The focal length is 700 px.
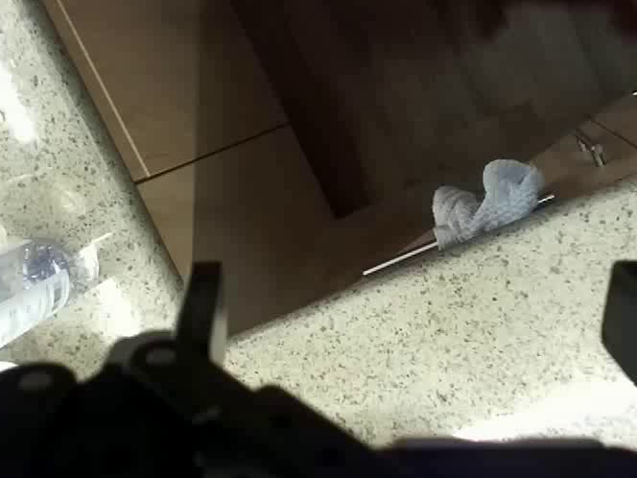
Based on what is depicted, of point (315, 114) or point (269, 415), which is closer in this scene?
point (269, 415)

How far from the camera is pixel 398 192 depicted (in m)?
1.422

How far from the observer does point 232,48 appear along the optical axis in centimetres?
129.6

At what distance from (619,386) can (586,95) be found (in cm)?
80.5

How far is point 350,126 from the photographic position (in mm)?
1410

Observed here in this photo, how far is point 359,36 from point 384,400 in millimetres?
877

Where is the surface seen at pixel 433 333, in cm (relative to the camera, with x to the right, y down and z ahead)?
(10.4, 8.6, 65.1)

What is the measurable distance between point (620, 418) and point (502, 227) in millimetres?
196

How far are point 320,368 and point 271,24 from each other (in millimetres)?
907

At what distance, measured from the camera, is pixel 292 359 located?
27.02 inches

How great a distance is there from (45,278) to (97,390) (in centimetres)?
59.0

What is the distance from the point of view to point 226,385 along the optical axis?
0.106m

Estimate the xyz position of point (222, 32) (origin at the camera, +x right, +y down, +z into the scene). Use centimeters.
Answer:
(-17.7, -37.9, 127.2)

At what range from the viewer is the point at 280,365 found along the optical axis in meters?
0.691

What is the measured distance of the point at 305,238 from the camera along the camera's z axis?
1.225m

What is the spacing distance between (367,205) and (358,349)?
31.12 inches

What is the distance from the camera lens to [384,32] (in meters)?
1.352

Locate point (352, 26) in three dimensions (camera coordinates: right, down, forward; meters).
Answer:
(0.066, -0.413, 1.361)

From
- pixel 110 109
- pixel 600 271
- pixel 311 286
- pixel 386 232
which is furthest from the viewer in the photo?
pixel 386 232

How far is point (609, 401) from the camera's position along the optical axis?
632mm

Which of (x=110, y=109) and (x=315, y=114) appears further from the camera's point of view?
(x=315, y=114)

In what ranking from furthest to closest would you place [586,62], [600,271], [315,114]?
[315,114] > [586,62] > [600,271]

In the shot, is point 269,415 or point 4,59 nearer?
point 269,415
